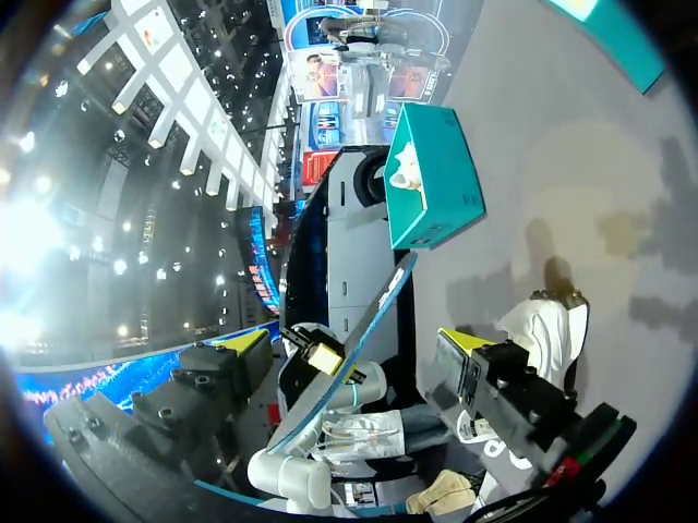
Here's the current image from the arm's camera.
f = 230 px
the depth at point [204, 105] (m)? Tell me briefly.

Along the camera's viewing axis, point [204, 105] is 4.45 m out.

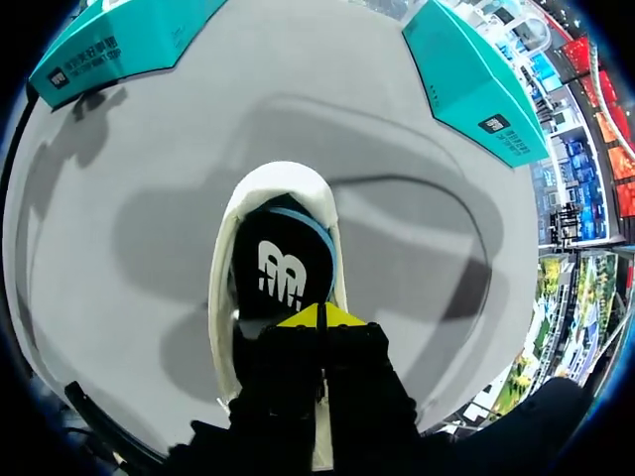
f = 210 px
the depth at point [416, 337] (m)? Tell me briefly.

Along the camera's viewing axis, point [416, 337] is 0.23 m out.

